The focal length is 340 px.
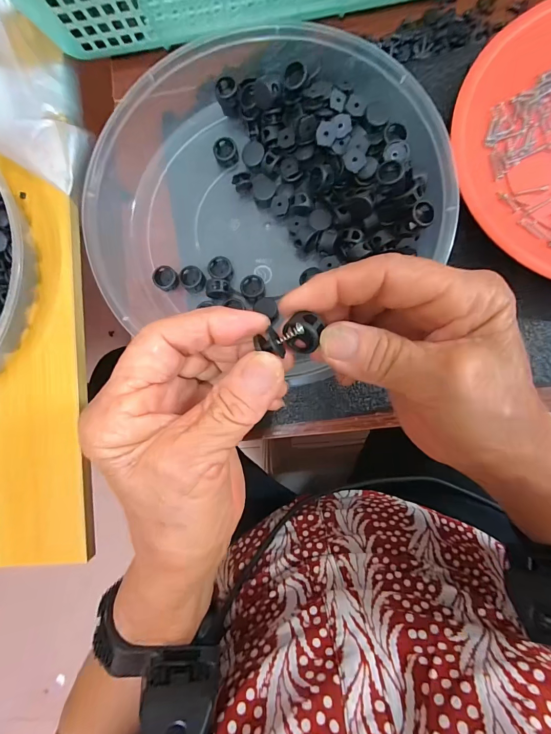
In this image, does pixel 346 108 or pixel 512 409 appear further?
pixel 346 108

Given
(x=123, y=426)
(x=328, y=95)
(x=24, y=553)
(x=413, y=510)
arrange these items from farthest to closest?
(x=413, y=510) > (x=24, y=553) > (x=328, y=95) > (x=123, y=426)

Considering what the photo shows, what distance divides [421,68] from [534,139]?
0.097 metres

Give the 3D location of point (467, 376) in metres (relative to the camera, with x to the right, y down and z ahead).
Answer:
(0.070, 0.003, 0.123)

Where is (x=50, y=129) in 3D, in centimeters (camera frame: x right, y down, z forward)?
(-18.5, -19.5, 27.7)

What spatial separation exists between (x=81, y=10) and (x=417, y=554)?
47.4 centimetres

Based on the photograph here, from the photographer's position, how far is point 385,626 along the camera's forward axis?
0.214m

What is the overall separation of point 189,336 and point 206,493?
0.203 feet

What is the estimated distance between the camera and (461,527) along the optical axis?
0.303m

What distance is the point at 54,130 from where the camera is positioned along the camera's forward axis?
27.8 cm

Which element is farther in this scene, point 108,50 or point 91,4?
point 108,50

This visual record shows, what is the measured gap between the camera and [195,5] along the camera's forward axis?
247 millimetres

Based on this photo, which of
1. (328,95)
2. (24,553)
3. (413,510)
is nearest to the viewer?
(328,95)

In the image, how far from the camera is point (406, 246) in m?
0.229

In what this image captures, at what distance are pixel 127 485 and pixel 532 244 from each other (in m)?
0.280

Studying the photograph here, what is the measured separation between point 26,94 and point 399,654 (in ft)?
1.582

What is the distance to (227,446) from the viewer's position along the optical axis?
0.133 meters

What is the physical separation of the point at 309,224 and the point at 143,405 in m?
0.175

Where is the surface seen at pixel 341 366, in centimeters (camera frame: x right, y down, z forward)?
(2.9, 0.0, 14.7)

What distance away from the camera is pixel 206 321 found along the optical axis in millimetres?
135

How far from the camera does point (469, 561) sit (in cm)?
27.2

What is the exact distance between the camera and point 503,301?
13.2 centimetres

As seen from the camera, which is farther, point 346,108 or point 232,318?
point 346,108
